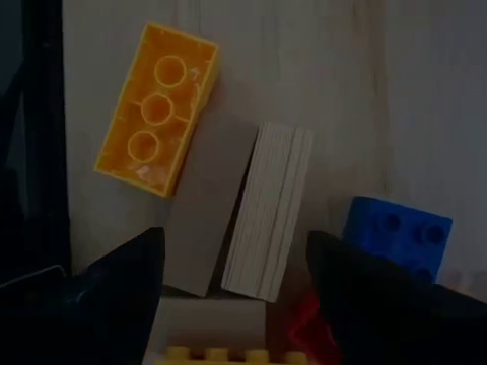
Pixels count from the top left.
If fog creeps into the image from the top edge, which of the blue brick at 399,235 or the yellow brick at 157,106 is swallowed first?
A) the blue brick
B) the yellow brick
B
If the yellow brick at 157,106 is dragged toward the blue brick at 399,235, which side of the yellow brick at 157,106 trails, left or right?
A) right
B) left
B
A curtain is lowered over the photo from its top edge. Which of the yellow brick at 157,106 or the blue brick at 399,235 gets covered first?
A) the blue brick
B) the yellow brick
B
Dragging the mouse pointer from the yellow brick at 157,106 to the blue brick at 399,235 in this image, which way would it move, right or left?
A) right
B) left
A
